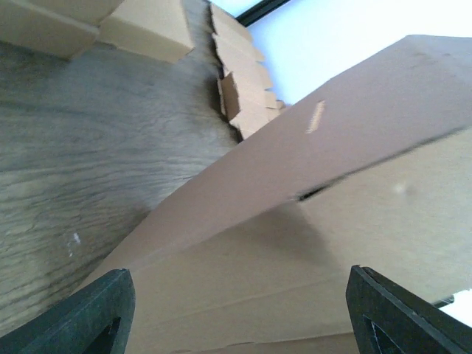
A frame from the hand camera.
> If the image were cropped to keep only x < width / 2, would the part of the cardboard located at column 146, row 27 be cut out?
No.
> Would it be wrong to say the part of the box located at column 356, row 177 is in the left half of the picture?
Yes.
